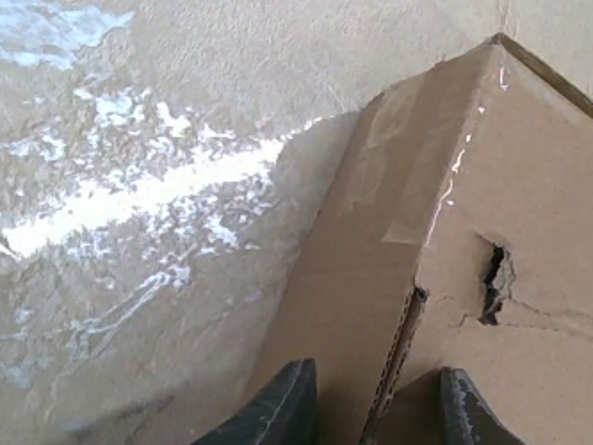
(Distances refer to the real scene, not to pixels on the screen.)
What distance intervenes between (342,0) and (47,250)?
0.363 feet

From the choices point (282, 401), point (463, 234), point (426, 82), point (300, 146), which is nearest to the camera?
point (282, 401)

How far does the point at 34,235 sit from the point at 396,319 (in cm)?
8.9

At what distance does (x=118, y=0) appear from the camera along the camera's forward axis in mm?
187

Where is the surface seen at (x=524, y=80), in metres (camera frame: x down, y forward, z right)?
(-0.033, 0.157, 0.053)

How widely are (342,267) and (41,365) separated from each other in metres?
0.073

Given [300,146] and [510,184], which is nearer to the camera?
[510,184]

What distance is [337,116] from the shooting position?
0.686ft

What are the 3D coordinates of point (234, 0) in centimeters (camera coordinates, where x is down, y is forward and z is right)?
(-6.1, 20.0, -1.6)

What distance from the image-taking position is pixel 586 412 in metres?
0.156

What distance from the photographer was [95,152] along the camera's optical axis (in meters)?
0.181

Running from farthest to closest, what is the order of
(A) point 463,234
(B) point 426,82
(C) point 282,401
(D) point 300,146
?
(D) point 300,146
(B) point 426,82
(A) point 463,234
(C) point 282,401

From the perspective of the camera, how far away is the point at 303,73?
20.6 centimetres

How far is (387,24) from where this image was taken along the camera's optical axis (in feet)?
0.722

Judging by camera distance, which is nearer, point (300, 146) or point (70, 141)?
point (70, 141)

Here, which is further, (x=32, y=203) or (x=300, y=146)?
(x=300, y=146)

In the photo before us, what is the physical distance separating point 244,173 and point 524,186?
0.078 meters

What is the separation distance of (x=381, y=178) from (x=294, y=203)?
40mm

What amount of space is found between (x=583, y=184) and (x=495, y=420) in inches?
3.16

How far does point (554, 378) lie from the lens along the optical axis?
6.01 inches

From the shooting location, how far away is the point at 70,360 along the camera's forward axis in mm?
173

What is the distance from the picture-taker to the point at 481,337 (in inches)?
5.74

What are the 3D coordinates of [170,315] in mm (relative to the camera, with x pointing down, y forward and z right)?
(24, 183, -31)
